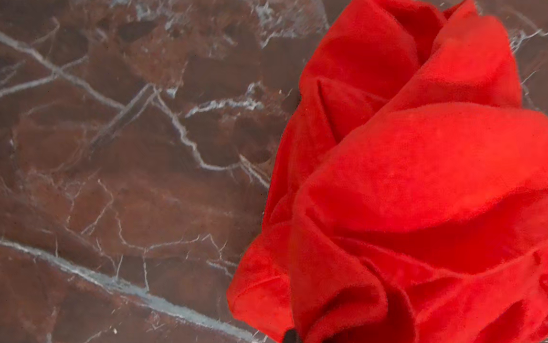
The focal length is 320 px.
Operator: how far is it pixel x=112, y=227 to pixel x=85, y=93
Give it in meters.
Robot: The distance is about 0.091 metres.
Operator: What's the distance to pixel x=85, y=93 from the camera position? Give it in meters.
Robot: 0.246 metres or so.
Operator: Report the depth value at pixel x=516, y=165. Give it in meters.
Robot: Around 0.113 metres.
